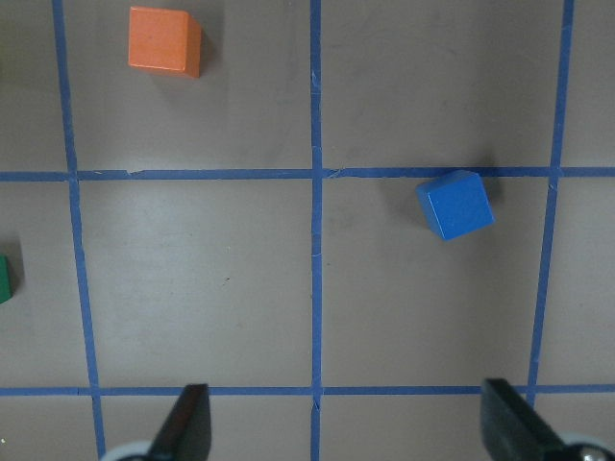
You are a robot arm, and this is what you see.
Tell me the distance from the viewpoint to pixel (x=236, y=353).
Pixel (x=236, y=353) sits about 48.5 cm away.
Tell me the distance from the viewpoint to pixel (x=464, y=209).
Pixel (x=464, y=209) sits about 40.0 cm away.
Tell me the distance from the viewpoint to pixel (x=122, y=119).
Pixel (x=122, y=119) sits about 43.7 cm away.
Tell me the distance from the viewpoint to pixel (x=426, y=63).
Pixel (x=426, y=63) sits about 42.8 cm away.
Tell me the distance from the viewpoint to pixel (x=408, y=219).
Pixel (x=408, y=219) sits about 45.6 cm away.
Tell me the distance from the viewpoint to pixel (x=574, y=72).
Pixel (x=574, y=72) sits about 42.8 cm away.
